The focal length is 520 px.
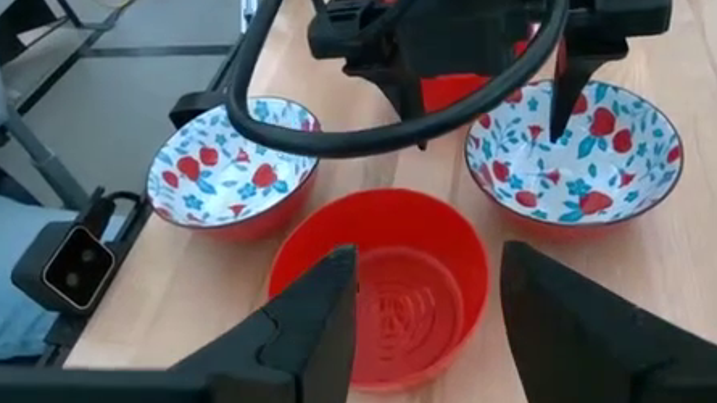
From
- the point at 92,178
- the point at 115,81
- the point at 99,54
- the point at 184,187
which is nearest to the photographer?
the point at 184,187

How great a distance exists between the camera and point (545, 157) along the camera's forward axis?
0.347 m

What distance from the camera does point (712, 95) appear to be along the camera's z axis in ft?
1.213

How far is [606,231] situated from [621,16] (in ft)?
0.453

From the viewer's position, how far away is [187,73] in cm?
208.2

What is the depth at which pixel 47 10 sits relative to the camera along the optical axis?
2517 mm

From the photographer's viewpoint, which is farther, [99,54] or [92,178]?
[99,54]

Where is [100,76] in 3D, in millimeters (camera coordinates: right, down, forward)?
(-1087, -528, 2200)

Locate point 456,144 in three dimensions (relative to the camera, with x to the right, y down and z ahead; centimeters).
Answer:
(7.4, -4.3, 38.9)

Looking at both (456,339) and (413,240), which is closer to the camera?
(456,339)

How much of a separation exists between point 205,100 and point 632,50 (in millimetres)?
371

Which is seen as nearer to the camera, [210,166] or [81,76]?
[210,166]

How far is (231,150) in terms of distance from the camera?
40.0 centimetres

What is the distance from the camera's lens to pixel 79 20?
2.633 metres

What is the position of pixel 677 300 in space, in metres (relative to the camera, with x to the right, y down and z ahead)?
(0.175, 0.054, 0.281)

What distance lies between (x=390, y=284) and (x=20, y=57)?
107.43 inches

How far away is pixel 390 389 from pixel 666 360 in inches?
8.88

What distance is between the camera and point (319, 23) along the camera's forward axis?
279mm

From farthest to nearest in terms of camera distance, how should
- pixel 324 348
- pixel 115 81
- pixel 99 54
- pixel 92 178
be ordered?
pixel 99 54 > pixel 115 81 > pixel 92 178 > pixel 324 348

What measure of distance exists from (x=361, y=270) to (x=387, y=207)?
46 millimetres

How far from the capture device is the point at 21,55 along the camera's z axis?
2422 mm

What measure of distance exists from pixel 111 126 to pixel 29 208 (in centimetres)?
130.8

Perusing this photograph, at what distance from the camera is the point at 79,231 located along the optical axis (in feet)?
1.124
